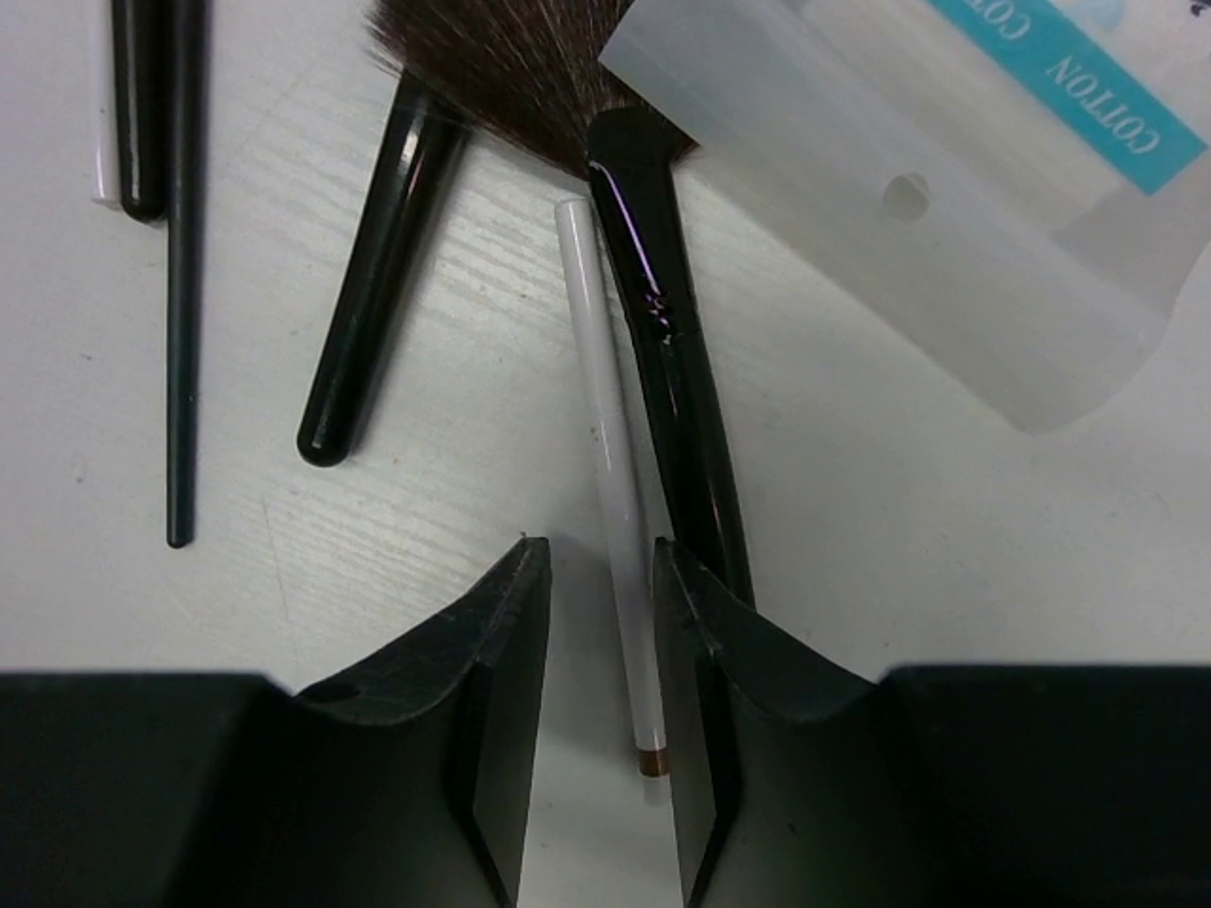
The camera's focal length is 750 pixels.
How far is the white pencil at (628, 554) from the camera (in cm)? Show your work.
Physical span: about 12.2 cm
Edge pixels: (575, 197), (662, 777)
Span in pixels = sqrt((662 - 575)^2 + (777 - 197)^2) = 586 px
Depth = focal length * physical span / span in pixels = 750 * 12.2 / 586 = 15.6 cm
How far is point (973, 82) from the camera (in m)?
0.12
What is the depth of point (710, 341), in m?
0.15
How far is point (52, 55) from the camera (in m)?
0.15
